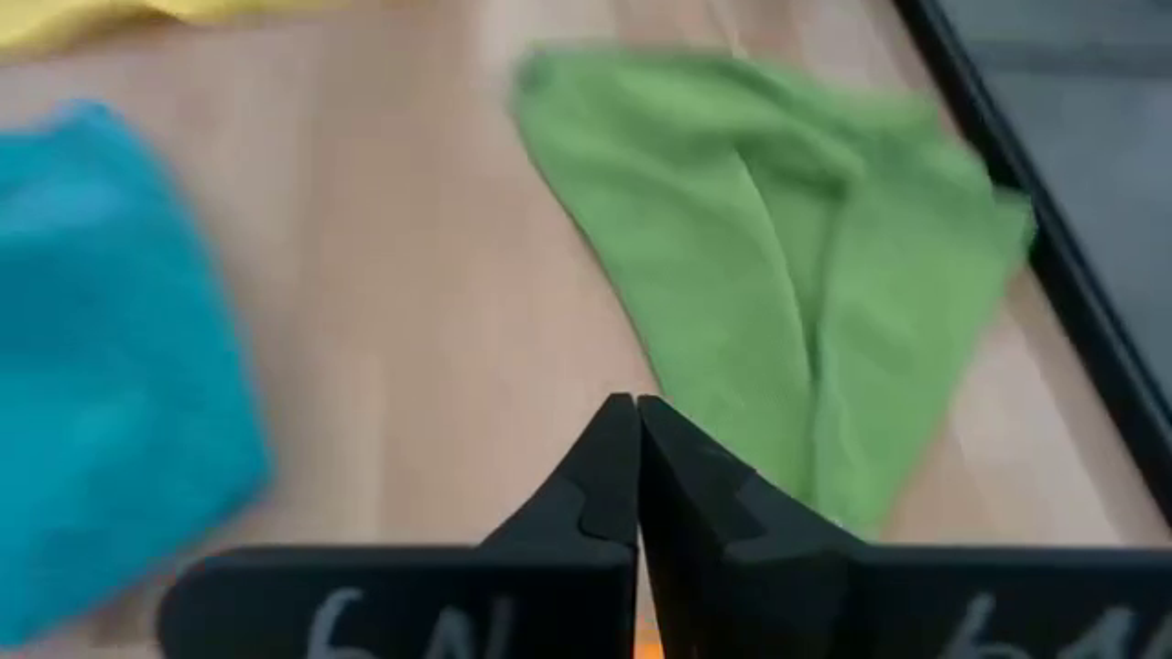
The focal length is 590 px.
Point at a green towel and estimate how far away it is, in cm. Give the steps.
Location: (808, 237)
Opposite edges: (513, 107), (966, 359)
Size in the image = √((966 - 513)² + (359 - 107)²) = 518 px
True size ≈ 27.8 cm
Distance from the camera = focal length · true size / size in the image = 590 · 27.8 / 518 = 31.7 cm
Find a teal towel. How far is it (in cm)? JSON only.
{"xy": [132, 447], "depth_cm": 20.3}
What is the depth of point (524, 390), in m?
0.27
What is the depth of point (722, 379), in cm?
27.7
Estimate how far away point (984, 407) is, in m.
0.30
